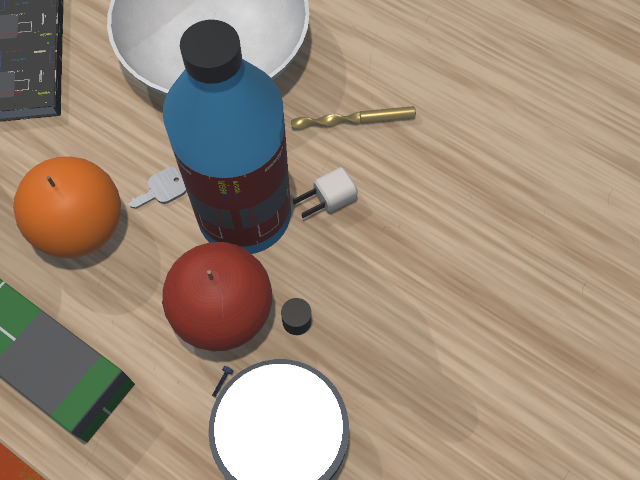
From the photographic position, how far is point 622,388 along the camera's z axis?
0.50 metres

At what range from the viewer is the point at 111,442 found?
483mm

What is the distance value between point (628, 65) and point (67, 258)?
0.45 m

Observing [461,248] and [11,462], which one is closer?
[461,248]

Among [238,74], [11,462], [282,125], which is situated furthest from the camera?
[11,462]

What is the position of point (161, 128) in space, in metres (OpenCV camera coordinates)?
(-0.122, -0.085, 0.580)

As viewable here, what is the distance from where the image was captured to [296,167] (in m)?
0.57

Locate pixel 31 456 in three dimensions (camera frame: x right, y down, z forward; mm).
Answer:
(-183, 137, 480)

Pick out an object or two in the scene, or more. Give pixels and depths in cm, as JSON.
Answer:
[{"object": "cap", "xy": [296, 316], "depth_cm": 49.8}, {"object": "charger", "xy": [330, 191], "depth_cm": 53.5}]

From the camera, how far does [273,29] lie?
0.61 m

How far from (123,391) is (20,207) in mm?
137

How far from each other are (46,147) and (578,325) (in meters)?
0.41

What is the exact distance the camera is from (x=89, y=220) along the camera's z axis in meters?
0.49

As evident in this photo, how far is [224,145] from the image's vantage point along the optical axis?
41.0 cm

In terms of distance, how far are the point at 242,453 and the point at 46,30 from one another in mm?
372

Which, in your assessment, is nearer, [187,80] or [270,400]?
[187,80]

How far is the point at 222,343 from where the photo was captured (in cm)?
46.8

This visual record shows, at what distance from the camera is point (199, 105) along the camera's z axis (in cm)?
39.8
